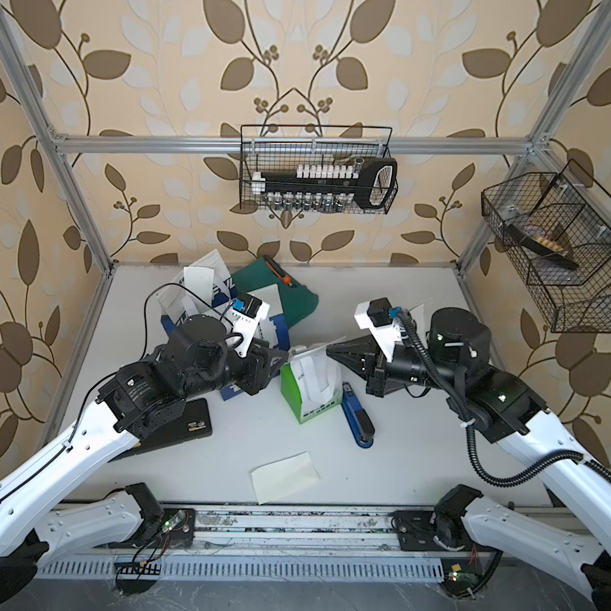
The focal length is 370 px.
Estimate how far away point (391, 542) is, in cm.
75.2
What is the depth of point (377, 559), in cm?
72.9
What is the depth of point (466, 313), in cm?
50.2
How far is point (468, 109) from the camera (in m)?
0.873
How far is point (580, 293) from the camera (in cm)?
76.0
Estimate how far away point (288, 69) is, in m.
0.821
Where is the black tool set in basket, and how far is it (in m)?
(371, 182), 0.854 m
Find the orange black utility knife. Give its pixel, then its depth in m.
(269, 261), 1.102 m
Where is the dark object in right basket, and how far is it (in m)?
(514, 233), 0.774 m
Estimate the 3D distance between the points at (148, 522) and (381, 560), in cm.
44.9
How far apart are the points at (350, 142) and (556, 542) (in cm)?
84.5
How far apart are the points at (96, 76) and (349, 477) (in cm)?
104.7
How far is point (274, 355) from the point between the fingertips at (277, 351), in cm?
6.8
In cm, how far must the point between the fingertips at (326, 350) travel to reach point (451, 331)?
20.3
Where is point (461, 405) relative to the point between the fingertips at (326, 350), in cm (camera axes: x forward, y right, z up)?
-13.9, 15.1, -5.4
